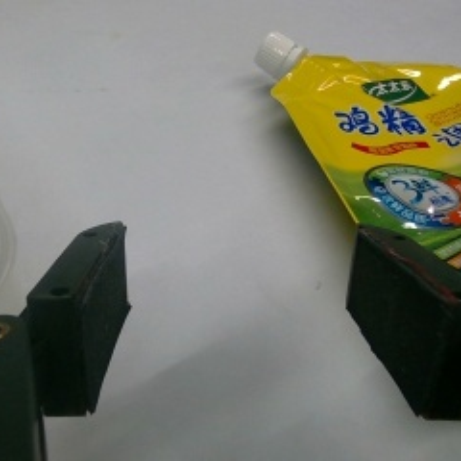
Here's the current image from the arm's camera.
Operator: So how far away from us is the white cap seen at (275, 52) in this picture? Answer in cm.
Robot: Its depth is about 21.8 cm.
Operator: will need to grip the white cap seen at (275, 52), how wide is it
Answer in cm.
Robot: Around 2.1 cm, I'd say.
